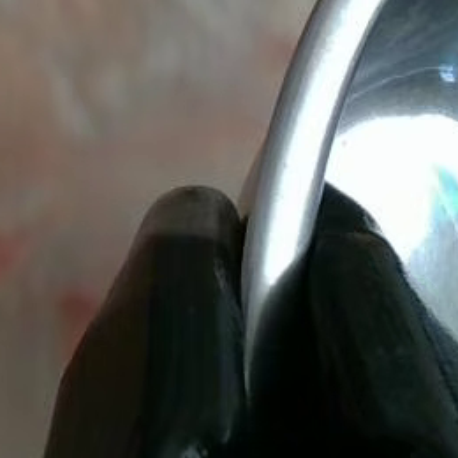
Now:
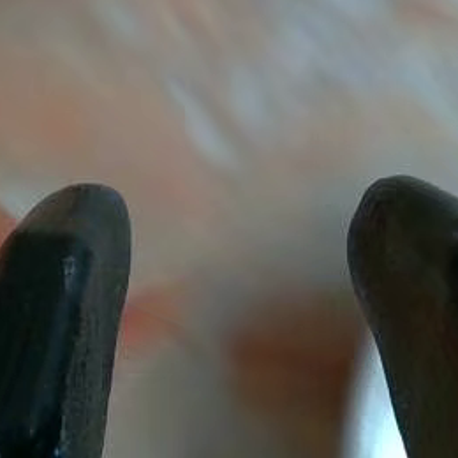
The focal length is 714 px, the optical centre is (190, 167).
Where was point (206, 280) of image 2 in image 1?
[48, 233]
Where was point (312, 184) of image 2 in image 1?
[159, 168]
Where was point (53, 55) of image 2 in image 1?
out of view
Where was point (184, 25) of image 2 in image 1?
[64, 9]
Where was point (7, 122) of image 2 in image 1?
out of view
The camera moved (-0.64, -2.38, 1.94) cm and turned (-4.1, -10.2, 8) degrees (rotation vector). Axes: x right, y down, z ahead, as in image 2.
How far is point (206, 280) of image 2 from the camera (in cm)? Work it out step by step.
Same point in image 1: (48, 233)
Lens distortion: small
Corrected for the turn = (48, 233) rotated by (4.1, 10.2, -8) degrees = (184, 191)
Disparity in y = 191 - 280 = -89 px
Pixels from centre = 191 - 167 = 24 px
Depth = (focal length * move down - pixels from centre * move ahead) / disparity = (714 * (-2.38) - 24 * 1.94) / (-89) = (-1699.32 - 46.56) / (-89) = -1745.88 / (-89) = 19.6 cm
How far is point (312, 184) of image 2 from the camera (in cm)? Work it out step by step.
Same point in image 1: (159, 168)
Lens distortion: small
Corrected for the turn = (159, 168) rotated by (4.1, 10.2, -8) degrees = (283, 112)
Disparity in y = 112 - 184 = -72 px
Pixels from centre = 112 - 167 = -55 px
Depth = (focal length * move down - pixels from centre * move ahead) / disparity = (714 * (-2.38) - (-55) * 1.94) / (-72) = (-1699.32 - (-106.7)) / (-72) = -1592.62 / (-72) = 22.1 cm
